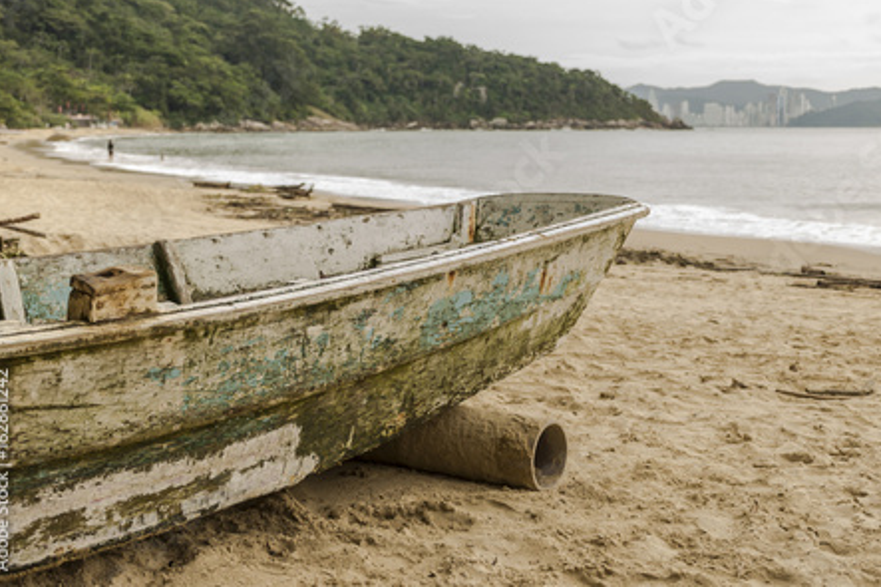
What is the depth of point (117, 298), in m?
2.330
